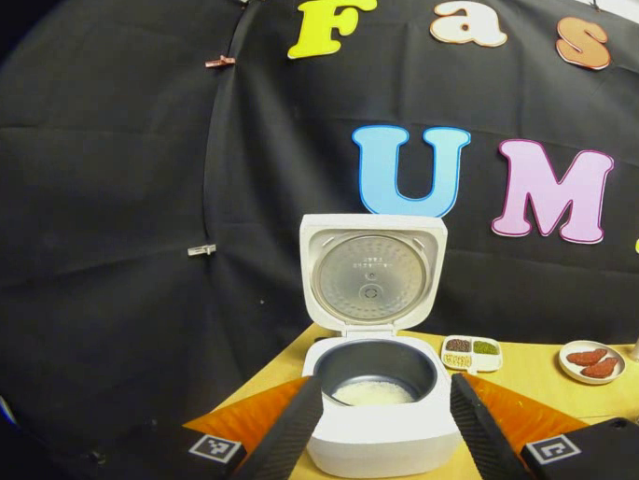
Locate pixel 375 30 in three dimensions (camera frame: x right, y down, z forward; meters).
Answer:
(0.128, -0.749, 0.709)

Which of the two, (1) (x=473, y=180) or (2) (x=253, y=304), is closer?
(1) (x=473, y=180)

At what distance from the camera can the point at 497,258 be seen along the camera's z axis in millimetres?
692

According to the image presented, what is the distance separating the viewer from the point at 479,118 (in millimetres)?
659

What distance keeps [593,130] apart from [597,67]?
0.264m

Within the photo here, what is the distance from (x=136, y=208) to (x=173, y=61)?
53.1 cm

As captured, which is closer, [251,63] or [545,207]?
[545,207]

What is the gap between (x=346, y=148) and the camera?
0.816 metres

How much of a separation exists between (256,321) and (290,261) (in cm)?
30.3

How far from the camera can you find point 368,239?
0.473 metres

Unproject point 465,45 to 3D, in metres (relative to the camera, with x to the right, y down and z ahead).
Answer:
(0.387, -0.664, 0.622)

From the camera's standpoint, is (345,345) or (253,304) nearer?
(345,345)

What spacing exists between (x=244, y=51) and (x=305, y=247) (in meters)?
0.924

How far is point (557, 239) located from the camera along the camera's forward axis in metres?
0.614

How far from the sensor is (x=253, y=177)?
3.089ft

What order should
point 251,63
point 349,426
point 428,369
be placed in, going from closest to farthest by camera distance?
1. point 349,426
2. point 428,369
3. point 251,63

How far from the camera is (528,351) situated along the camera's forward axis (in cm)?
60.6

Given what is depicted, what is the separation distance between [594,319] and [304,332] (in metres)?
0.899

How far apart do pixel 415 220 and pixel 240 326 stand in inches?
33.45

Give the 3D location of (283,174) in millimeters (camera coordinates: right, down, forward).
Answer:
(-117, -227, 893)

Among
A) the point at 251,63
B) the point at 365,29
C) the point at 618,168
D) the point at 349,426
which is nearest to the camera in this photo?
the point at 349,426

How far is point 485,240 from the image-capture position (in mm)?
701

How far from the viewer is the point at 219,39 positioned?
0.817m
